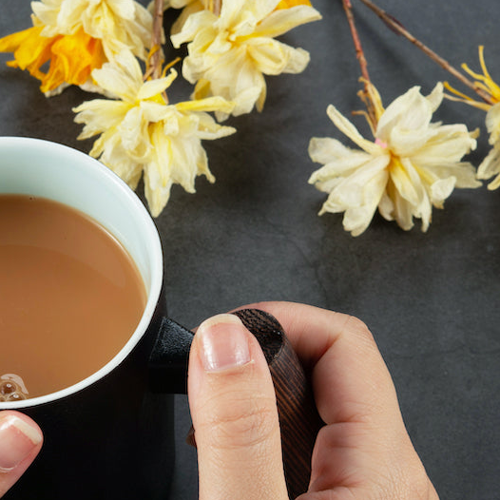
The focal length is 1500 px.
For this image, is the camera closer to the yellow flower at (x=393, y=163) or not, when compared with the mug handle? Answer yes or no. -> No
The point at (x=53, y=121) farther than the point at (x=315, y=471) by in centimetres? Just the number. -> 13.4
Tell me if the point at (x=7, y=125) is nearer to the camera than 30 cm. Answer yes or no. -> No
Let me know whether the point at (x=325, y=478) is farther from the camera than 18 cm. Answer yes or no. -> Yes
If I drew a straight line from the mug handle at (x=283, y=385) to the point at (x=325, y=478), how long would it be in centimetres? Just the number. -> 3.3
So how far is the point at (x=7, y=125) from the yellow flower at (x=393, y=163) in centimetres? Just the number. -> 14.4
